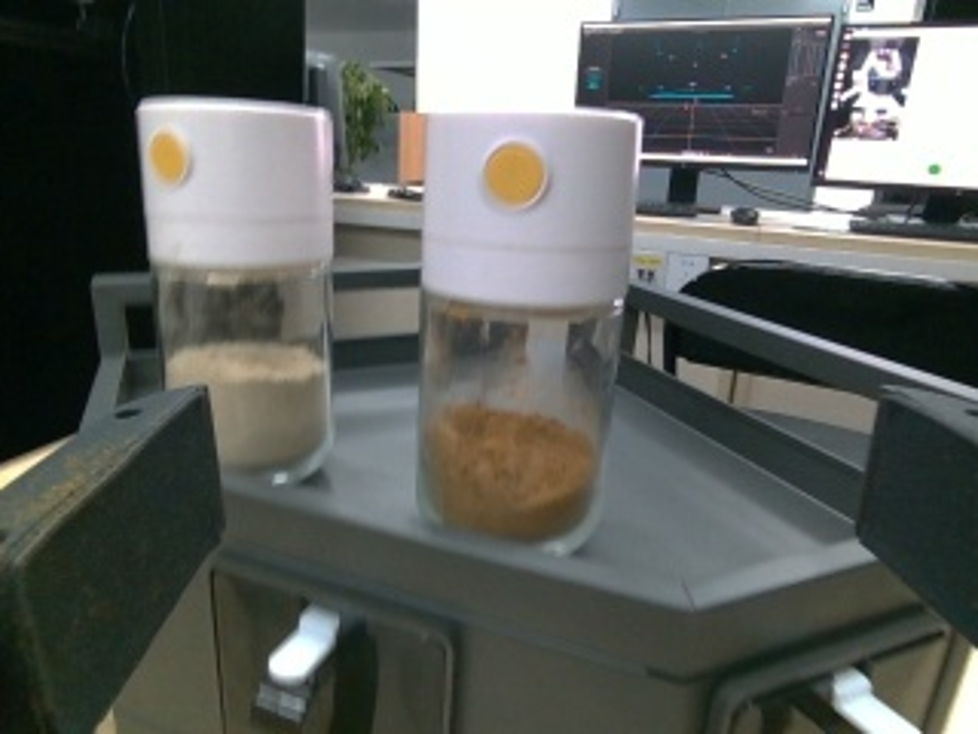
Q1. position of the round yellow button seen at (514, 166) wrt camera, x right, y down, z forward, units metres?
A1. (0.009, -0.052, 0.172)

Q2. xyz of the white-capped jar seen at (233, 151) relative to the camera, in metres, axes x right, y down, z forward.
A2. (-0.074, -0.065, 0.201)

